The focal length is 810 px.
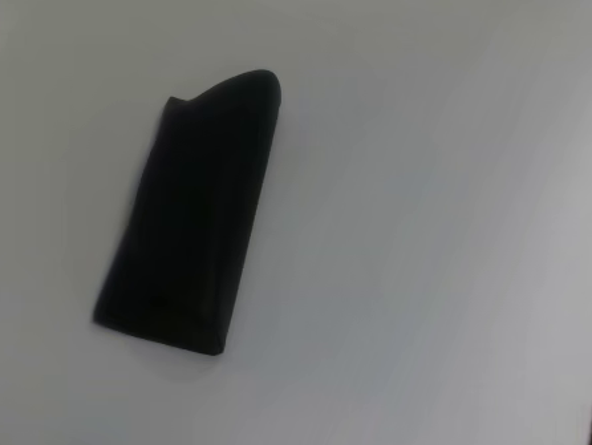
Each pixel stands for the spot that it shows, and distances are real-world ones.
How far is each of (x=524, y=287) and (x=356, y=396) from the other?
4.26 inches

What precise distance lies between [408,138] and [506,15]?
129mm

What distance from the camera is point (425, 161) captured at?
473 millimetres

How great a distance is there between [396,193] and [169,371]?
0.528 feet

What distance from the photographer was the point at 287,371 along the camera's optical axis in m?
0.397

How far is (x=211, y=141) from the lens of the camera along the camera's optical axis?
0.465 metres

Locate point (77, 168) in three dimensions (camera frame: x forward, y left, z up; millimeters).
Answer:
(475, 126, 31)

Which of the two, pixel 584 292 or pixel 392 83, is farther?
pixel 392 83

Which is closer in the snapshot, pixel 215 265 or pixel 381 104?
pixel 215 265

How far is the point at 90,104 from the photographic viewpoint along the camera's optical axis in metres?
0.504

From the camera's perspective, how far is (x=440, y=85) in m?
0.508

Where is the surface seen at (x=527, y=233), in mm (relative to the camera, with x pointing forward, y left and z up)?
(443, -126, -6)

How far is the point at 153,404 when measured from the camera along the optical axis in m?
0.390

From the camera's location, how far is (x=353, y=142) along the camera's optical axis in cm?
48.2

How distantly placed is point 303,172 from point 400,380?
0.139 meters

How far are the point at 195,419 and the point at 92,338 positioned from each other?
2.79 inches

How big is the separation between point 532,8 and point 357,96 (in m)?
0.142

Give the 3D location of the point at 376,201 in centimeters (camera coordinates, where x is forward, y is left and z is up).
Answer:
(45.7, -4.5, 1.2)

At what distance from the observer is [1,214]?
1.501 ft

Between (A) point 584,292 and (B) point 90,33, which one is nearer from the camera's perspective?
(A) point 584,292

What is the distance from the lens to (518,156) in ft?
1.555
